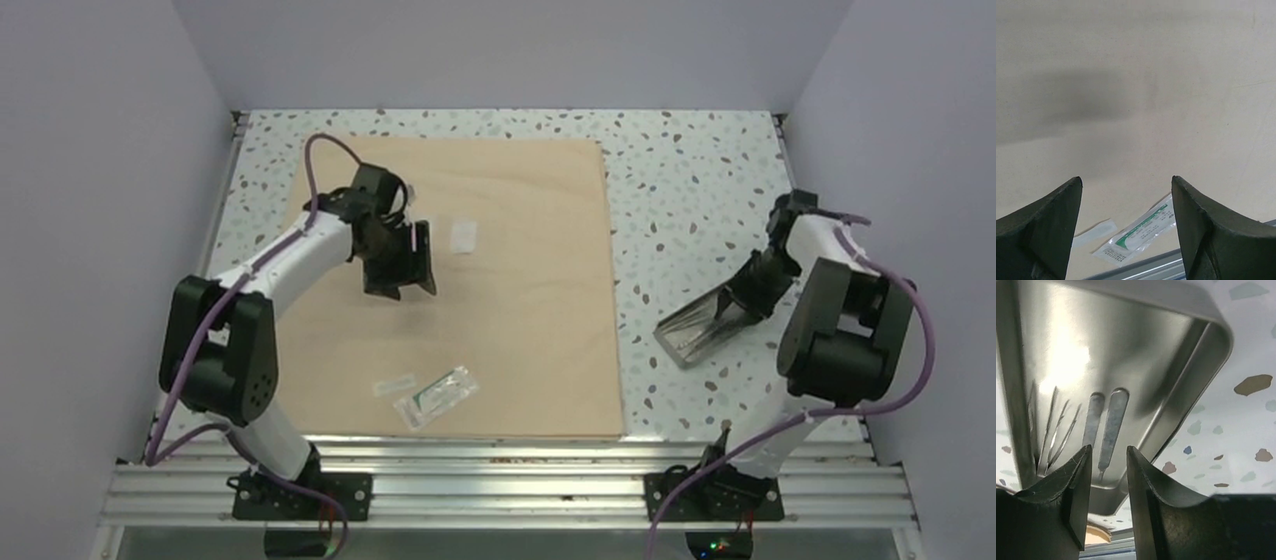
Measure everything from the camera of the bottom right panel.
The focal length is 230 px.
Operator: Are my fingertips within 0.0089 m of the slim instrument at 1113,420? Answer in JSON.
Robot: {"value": false}
